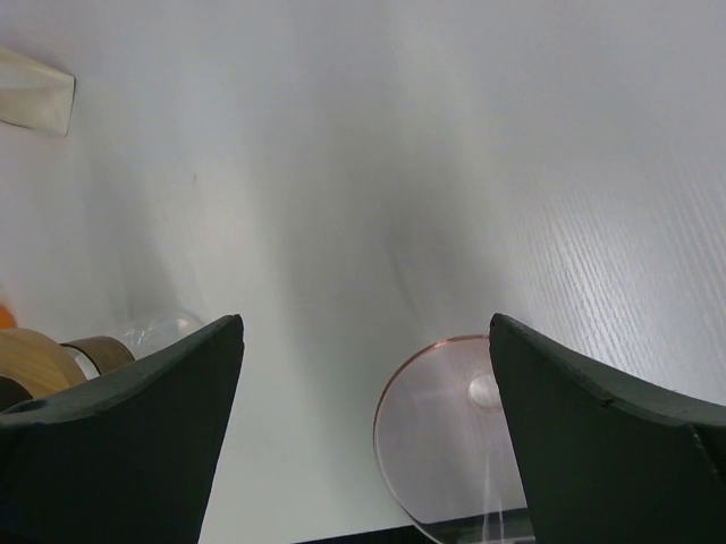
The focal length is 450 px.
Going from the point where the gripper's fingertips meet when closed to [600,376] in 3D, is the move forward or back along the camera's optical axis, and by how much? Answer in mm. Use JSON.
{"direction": "back", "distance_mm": 59}

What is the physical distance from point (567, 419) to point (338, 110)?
0.290 metres

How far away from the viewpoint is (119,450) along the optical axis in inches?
3.01

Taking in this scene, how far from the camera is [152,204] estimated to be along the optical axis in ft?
1.264

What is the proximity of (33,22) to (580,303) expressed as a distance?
21.09 inches

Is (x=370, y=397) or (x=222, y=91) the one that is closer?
(x=370, y=397)

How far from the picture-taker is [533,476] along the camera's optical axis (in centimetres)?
11.1

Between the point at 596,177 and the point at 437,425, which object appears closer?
the point at 596,177

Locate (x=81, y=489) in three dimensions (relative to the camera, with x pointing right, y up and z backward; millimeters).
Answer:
(-44, -33, -67)

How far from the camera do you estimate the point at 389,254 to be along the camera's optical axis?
32.4 cm

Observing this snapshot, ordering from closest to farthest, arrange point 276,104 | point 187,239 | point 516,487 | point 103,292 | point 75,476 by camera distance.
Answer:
point 75,476 → point 516,487 → point 276,104 → point 187,239 → point 103,292

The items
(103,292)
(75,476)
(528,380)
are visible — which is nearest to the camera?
(75,476)

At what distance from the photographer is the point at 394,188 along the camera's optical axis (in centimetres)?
32.0

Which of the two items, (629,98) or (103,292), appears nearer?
(629,98)

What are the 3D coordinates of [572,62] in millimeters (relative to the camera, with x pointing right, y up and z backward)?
(130, 136, -280)

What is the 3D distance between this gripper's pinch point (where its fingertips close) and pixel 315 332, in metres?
0.202

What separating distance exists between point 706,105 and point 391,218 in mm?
202

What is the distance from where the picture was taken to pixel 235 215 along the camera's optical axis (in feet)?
1.185

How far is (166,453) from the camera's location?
9.3 centimetres

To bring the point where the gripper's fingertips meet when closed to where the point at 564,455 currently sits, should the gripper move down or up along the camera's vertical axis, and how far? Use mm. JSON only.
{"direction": "down", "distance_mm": 21}

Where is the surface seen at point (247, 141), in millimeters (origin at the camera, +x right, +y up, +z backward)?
(-96, 107, -354)

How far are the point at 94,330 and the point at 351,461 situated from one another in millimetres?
270

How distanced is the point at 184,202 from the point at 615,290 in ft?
1.100

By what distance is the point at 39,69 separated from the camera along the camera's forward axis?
0.387 m

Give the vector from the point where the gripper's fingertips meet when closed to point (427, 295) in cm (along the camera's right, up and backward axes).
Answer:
(4.3, 0.3, -16.8)

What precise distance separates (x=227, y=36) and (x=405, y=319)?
266mm

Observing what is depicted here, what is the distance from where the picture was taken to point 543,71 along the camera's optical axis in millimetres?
286
